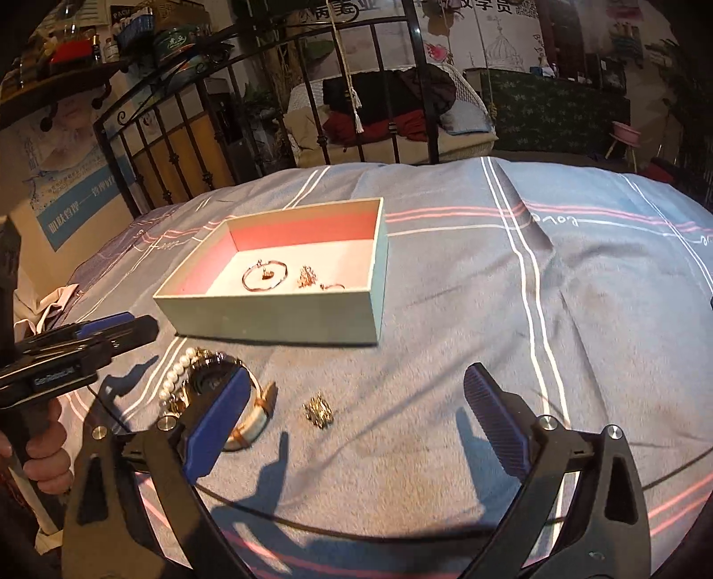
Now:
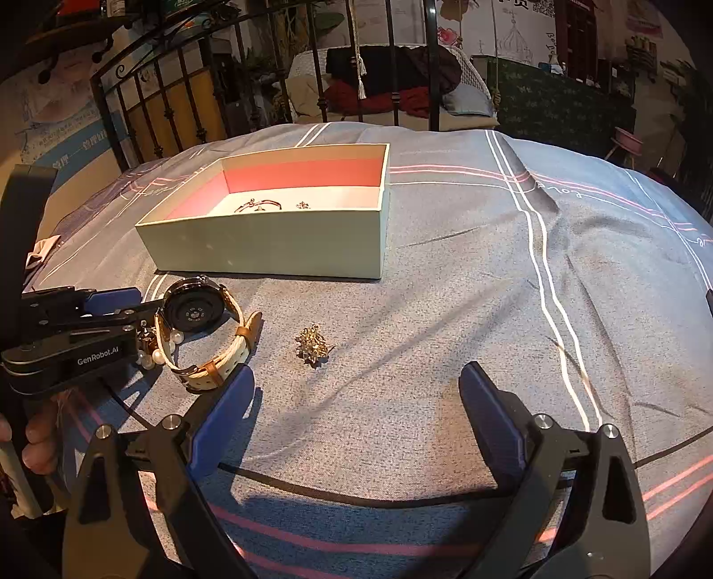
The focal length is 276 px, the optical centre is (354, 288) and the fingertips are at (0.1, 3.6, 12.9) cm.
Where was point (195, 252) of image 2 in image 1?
[211, 322]
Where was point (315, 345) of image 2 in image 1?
[321, 411]
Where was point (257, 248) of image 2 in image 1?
[268, 321]
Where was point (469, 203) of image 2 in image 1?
[463, 251]
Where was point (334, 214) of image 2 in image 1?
[331, 297]
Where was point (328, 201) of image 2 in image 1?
[329, 262]
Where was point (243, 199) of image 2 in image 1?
[251, 259]
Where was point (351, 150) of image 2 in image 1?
[347, 207]
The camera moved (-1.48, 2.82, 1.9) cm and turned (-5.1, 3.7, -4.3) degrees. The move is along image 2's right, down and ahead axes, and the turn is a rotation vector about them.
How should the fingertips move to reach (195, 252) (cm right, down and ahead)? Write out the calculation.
Same point in image 1: (211, 322)
Lens distortion: too large to triangulate
Estimated depth ≈ 17.9 cm
Right of the camera ≈ -11.9 cm
Down from the camera ≈ -2.6 cm
From the fingertips = (right, down, depth) - fingertips = (-11.9, -2.6, 17.9) - (0.1, 3.6, 12.9) = (-12.0, -6.2, 5.0) cm
Would closing now pinch that exact spot? no
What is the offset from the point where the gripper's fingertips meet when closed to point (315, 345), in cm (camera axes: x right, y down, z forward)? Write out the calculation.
Same point in image 1: (321, 411)
Lens distortion: too large to triangulate
Estimated depth ≈ 13.0 cm
Right of the camera = (x - centre x) · depth / focal length = (315 - 354) · 13.0 / 276 = -1.8 cm
Down from the camera = (y - centre y) · depth / focal length = (345 - 288) · 13.0 / 276 = 2.7 cm
From the fingertips = (right, down, depth) - fingertips = (-1.8, 2.7, 13.0) - (0.1, 3.6, 12.9) = (-1.9, -0.9, 0.1) cm
Would closing now pinch that exact spot? maybe
